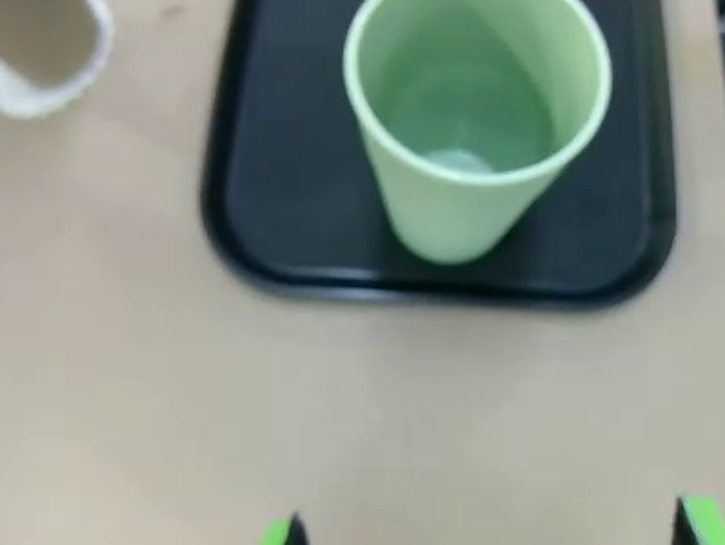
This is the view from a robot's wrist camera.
What's the depth to the spot at x=624, y=287? Report lengths in centimeters. Roughly is fine. Answer in JSON. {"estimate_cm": 33}
Between the spot at x=602, y=188 and the spot at x=509, y=404, what's the distance? Report lengths in centimeters. Roughly is fine. Answer in JSON. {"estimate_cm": 13}
what is distance of the spot at x=509, y=404 to the camera
Report lengths in centimeters. Roughly is fine. Answer in JSON. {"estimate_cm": 34}
Work out how far the spot at x=269, y=195 is from the camera's viewpoint. Report lengths in centimeters. Roughly is fine. Answer in JSON. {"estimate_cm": 36}
Which is the far one, the spot at x=424, y=166 or the spot at x=104, y=485? Answer in JSON. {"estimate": "spot at x=104, y=485"}
